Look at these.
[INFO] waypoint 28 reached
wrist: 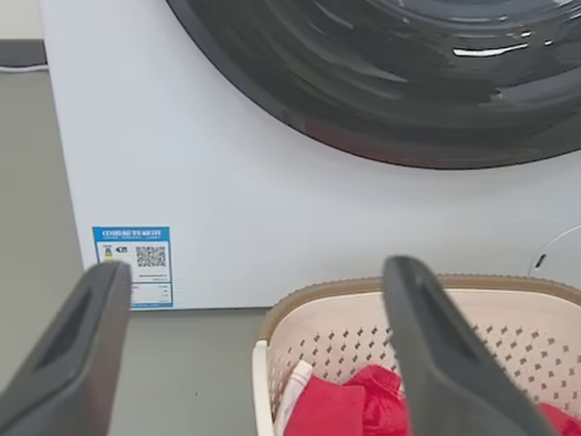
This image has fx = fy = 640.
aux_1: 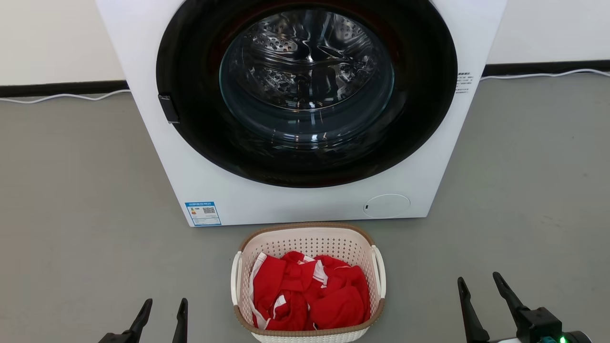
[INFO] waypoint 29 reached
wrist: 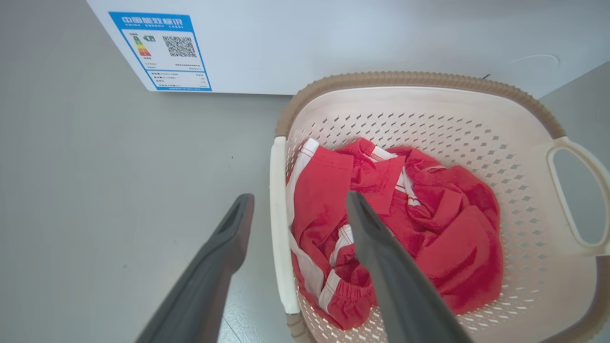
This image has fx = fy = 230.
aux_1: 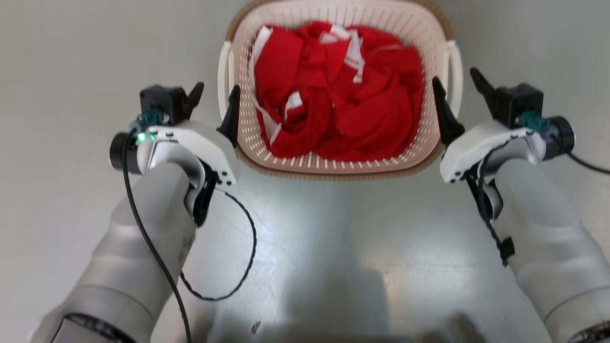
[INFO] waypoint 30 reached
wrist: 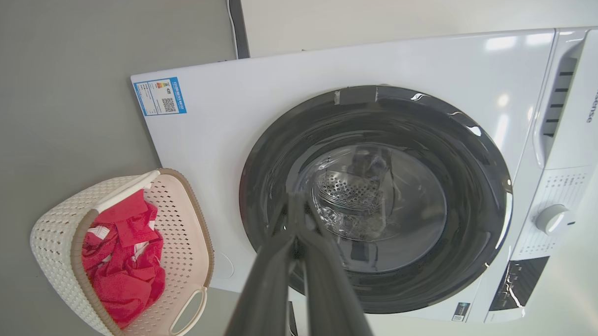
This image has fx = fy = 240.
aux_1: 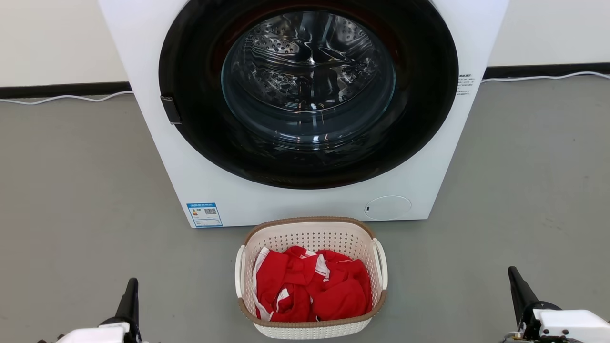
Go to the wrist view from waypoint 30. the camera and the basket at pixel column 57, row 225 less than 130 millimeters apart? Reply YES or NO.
NO
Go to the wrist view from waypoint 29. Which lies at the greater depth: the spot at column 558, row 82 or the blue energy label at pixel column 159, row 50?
The spot at column 558, row 82
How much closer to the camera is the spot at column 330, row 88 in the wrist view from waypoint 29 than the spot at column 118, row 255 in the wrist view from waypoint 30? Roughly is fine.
237 millimeters
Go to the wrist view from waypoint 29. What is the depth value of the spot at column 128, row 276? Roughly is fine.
239 millimeters
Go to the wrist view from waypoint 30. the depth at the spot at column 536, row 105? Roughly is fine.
379 millimeters
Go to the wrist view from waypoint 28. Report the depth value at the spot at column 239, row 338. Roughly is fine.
637 millimeters
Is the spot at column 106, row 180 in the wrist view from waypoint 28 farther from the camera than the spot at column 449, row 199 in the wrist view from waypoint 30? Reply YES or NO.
YES
